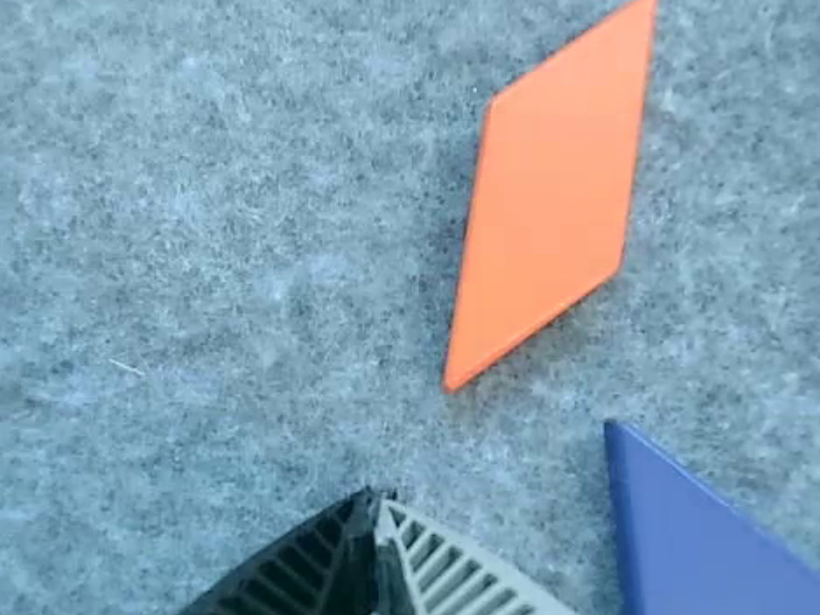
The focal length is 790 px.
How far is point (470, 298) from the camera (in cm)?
12.5
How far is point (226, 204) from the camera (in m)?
0.136
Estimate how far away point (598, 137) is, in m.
0.126
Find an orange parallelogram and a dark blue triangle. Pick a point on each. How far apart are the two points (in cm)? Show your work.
Orange parallelogram: pixel (556, 183), depth: about 12.6 cm
Dark blue triangle: pixel (728, 598), depth: about 12.0 cm
Offset in the image plane: about 6.9 cm
Depth offset = 12.6 - 12.0 = 0.6 cm
Total distance = sqrt(offset in the image plane^2 + depth offset^2) = sqrt(6.9^2 + 0.6^2) = 6.9 cm
